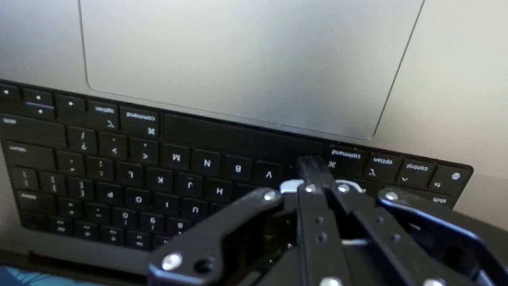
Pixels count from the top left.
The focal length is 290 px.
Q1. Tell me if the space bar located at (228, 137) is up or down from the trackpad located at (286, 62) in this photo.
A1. down

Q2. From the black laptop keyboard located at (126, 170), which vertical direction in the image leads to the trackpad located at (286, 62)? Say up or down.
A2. up

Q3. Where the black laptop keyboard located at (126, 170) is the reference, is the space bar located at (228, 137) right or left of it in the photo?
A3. right

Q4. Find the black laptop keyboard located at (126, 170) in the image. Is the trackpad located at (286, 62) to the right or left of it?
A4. right

